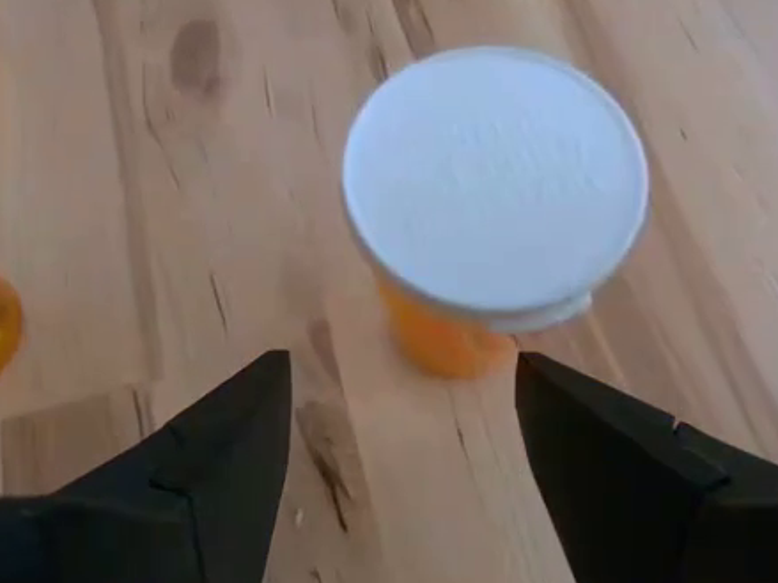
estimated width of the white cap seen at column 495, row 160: 4.4 centimetres
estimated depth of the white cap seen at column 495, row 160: 8.6 centimetres
